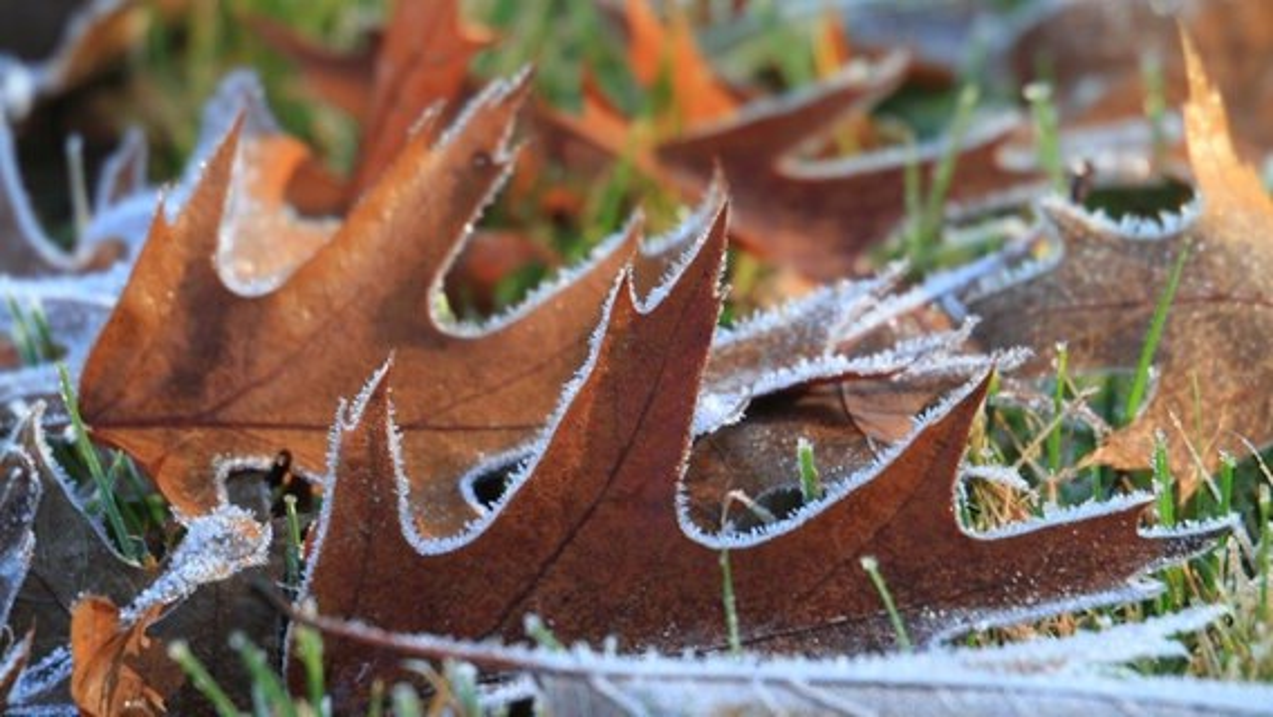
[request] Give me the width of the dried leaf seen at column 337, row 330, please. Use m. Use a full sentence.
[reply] From the image, the width of the dried leaf seen at column 337, row 330 is estimated at 0.077 m.
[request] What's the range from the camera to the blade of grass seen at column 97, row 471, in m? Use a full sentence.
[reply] The blade of grass seen at column 97, row 471 is at a depth of 0.329 m.
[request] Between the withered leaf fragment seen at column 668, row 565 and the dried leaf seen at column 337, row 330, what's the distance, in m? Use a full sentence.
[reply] The actual distance between the withered leaf fragment seen at column 668, row 565 and the dried leaf seen at column 337, row 330 is close to 0.069 m.
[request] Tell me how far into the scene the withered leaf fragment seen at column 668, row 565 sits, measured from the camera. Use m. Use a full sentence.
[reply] Looking through the camera, the withered leaf fragment seen at column 668, row 565 is about 0.303 m away.
